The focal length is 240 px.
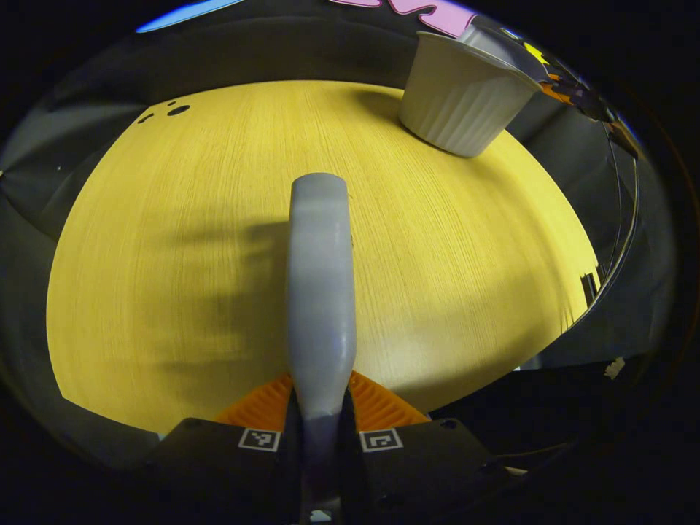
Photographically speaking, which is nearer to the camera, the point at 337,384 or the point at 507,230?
the point at 337,384

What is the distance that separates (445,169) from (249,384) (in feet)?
1.291

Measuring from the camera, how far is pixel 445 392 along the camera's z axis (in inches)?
7.06

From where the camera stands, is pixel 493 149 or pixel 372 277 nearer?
pixel 372 277

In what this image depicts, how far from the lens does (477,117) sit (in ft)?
0.799

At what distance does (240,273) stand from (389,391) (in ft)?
0.541

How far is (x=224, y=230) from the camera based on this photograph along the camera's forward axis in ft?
0.683

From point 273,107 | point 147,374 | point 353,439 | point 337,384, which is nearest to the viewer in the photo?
point 353,439

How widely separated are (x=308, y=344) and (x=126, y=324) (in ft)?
0.694

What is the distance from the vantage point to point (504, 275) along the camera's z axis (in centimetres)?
24.8

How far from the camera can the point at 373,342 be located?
0.622 ft

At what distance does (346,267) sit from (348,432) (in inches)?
3.39

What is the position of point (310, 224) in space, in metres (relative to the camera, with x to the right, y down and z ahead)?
(-0.019, -0.021, 0.112)

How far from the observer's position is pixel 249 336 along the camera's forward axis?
173mm

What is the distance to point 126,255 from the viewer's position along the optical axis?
0.561 ft

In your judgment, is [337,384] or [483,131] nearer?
[337,384]

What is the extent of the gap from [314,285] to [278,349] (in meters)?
0.109

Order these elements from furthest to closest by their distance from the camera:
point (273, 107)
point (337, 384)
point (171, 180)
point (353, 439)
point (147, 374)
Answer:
1. point (273, 107)
2. point (171, 180)
3. point (147, 374)
4. point (337, 384)
5. point (353, 439)

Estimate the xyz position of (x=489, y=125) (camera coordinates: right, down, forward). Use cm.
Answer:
(22.1, -23.2, 24.6)

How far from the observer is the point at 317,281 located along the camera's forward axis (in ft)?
0.335

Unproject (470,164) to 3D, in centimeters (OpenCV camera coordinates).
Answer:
(21.9, -19.4, 34.0)

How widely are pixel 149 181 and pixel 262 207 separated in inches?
7.65

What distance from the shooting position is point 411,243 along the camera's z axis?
0.240m
